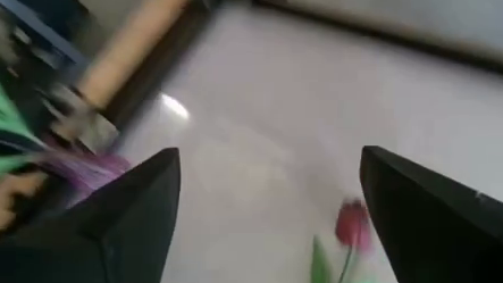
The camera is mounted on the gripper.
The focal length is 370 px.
Query: Based on the image, should the gripper go right or left to line up with the red tulip located at x=353, y=218?
Result: right
Query: Along the camera's axes, how far is it from the red tulip located at x=353, y=218 to the green stem located at x=351, y=250 in each of left/right, up/down and forward/back? I need it in cm. Round it.
Result: left by 0 centimeters, down by 3 centimeters, forward by 0 centimeters
